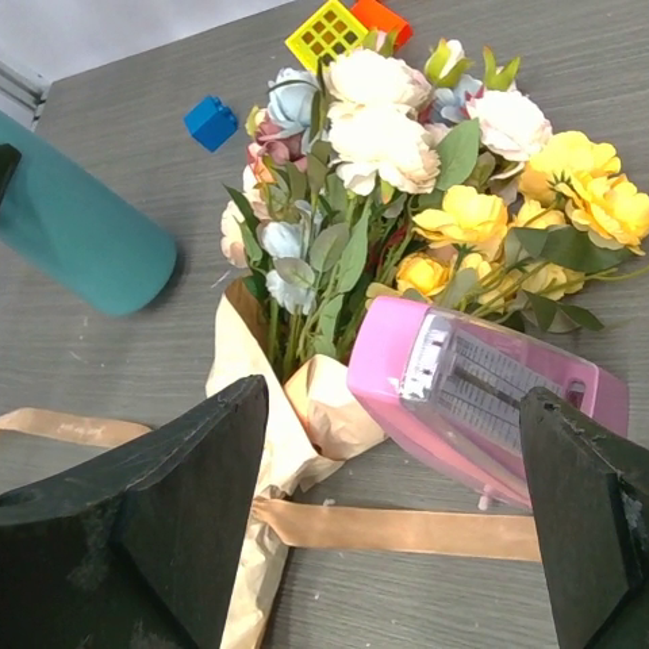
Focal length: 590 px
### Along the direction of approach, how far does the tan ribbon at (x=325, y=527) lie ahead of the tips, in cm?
5.5cm

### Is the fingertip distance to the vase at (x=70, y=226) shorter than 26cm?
No

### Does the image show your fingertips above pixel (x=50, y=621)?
Yes

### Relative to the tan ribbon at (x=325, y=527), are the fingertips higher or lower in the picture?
Higher

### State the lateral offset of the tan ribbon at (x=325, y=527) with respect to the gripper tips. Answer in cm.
Left by 4.6cm

